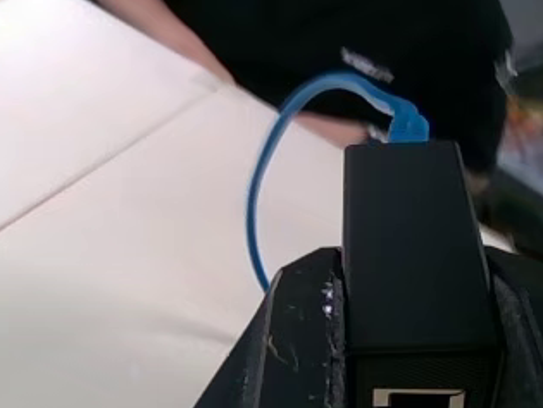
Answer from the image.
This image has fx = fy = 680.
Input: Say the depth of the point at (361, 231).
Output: 4 inches.
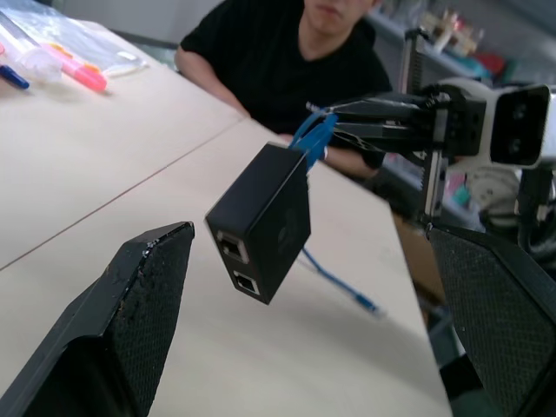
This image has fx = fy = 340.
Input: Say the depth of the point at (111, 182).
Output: 12 inches.
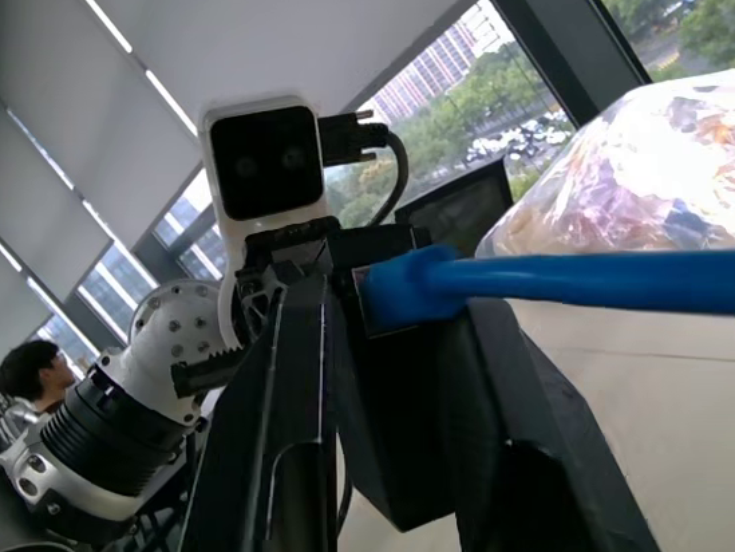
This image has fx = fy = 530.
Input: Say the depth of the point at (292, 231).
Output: 8 inches.
